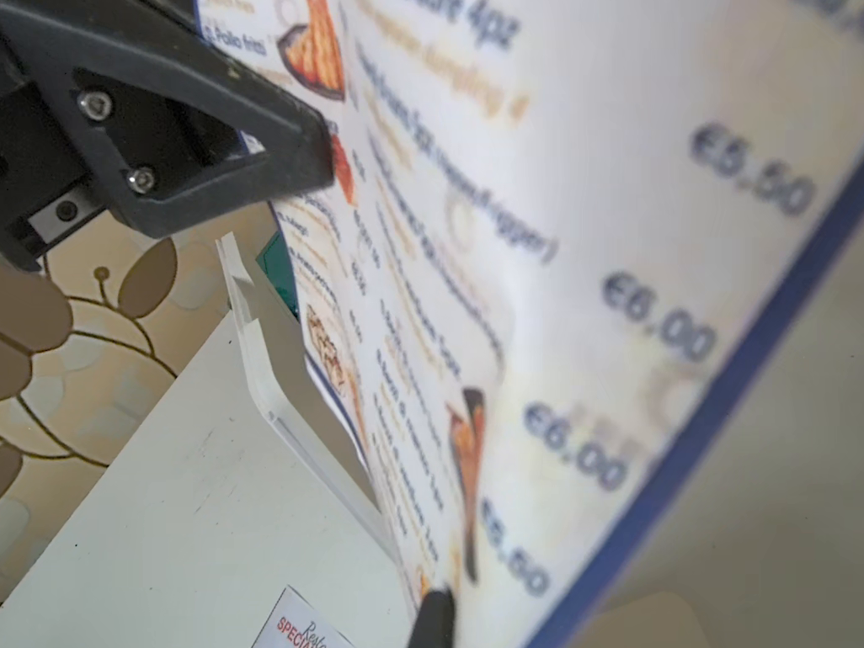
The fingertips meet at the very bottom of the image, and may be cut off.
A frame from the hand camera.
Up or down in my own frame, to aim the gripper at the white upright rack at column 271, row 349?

down

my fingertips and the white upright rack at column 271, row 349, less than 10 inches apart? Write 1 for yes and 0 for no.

1

